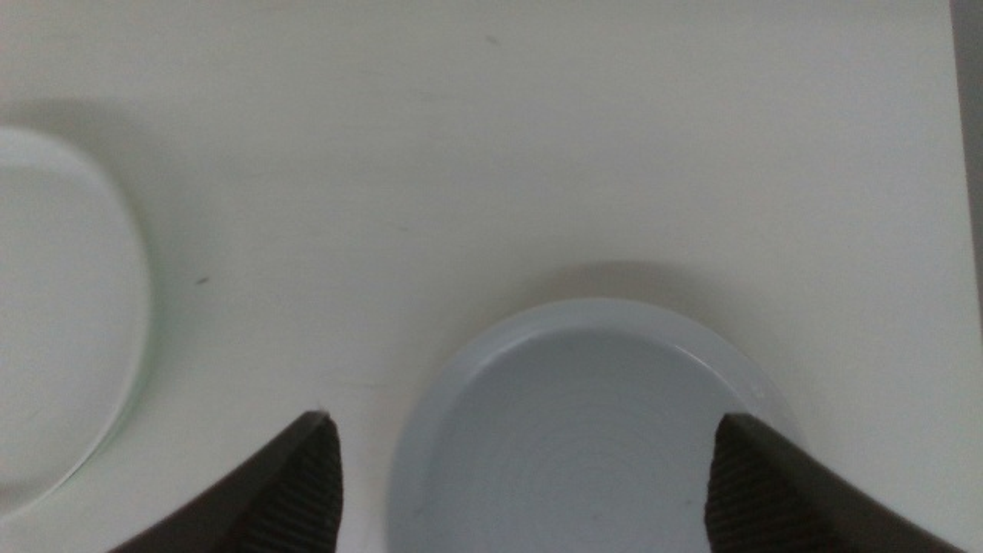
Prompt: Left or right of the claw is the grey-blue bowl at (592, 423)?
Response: right

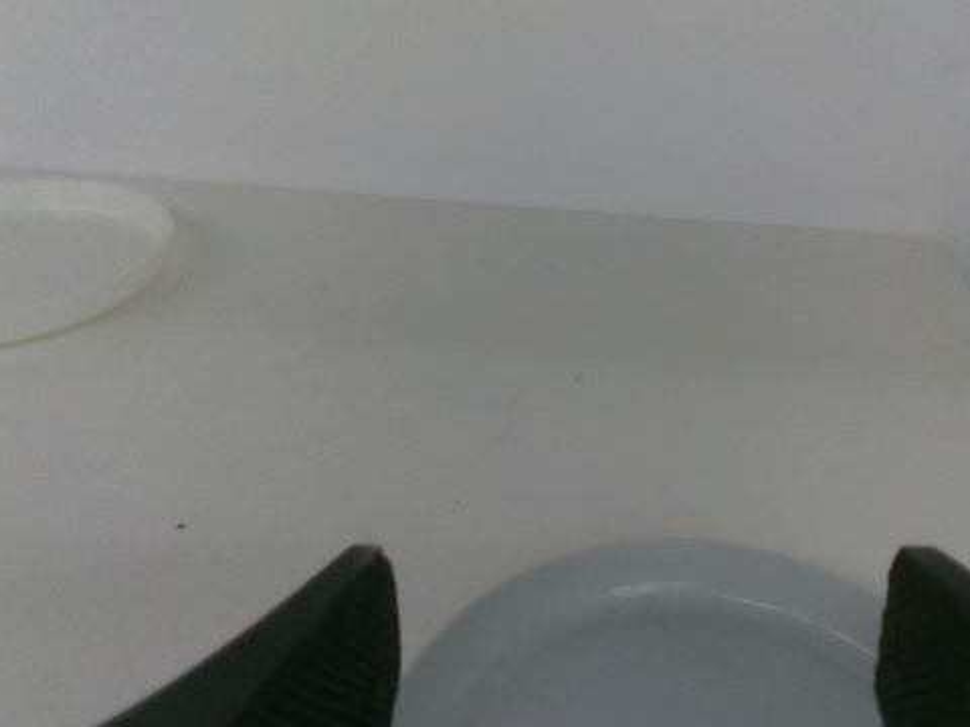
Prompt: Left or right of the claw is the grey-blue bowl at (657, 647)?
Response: right

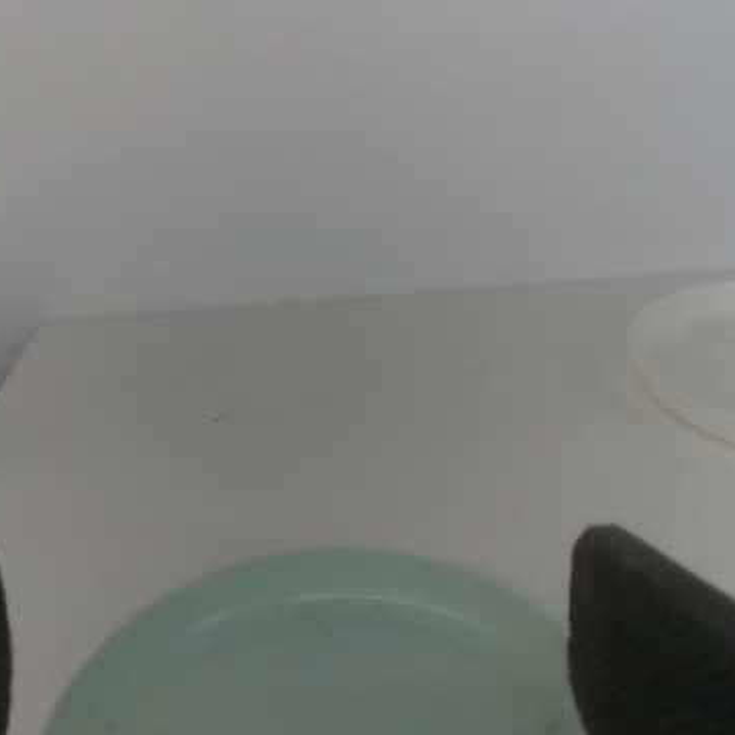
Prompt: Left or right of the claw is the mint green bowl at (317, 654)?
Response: right

